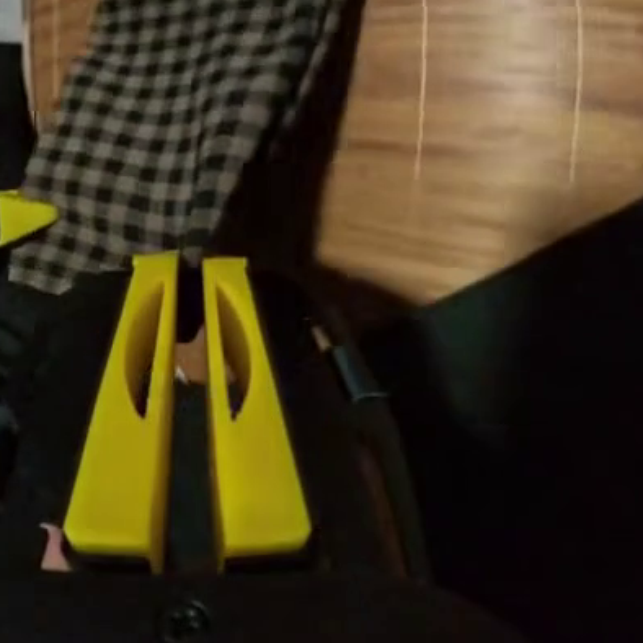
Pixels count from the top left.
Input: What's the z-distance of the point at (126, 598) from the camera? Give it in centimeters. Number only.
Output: 4.7
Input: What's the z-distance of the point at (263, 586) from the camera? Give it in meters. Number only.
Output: 0.052
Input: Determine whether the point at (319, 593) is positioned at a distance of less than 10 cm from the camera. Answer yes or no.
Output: yes
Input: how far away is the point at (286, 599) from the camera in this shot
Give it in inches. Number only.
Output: 2.0
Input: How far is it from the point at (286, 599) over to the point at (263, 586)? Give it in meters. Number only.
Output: 0.003
